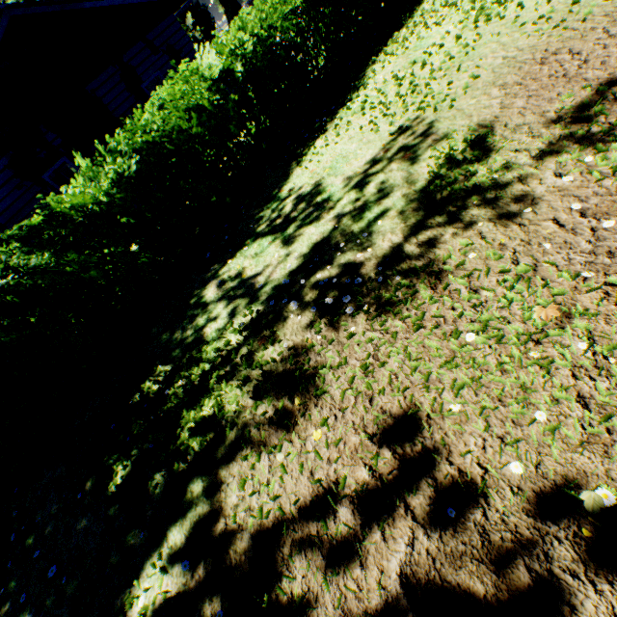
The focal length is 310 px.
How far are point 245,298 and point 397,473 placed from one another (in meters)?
3.27

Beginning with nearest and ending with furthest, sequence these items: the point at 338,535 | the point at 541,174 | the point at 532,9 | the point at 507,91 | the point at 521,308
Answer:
the point at 338,535 → the point at 521,308 → the point at 541,174 → the point at 507,91 → the point at 532,9

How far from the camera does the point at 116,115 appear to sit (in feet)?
37.3

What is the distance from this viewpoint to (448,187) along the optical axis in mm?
3971

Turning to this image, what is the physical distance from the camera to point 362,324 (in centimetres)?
337

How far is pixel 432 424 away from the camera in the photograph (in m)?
2.50

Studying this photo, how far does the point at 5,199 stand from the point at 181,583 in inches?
491

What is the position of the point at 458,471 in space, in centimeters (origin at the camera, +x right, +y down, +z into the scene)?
(110, 120, 226)

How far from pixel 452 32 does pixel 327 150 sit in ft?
11.9

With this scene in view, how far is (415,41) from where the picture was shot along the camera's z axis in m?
7.18

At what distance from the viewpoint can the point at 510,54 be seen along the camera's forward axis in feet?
16.0

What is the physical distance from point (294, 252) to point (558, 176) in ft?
10.9

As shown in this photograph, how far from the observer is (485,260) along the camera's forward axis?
3.09 m

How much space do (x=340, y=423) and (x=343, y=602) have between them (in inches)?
48.3

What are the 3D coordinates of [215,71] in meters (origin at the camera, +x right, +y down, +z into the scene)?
(-1.92, -4.87, 6.35)

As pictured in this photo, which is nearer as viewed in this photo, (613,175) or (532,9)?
(613,175)

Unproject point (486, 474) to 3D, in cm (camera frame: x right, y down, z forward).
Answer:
(125, 117, 217)

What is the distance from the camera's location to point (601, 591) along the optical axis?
166 centimetres

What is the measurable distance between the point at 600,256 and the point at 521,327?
90cm

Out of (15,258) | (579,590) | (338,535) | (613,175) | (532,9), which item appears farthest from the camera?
(532,9)

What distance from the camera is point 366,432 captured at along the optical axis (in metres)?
2.73

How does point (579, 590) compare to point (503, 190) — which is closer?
point (579, 590)

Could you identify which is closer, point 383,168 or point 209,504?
point 209,504
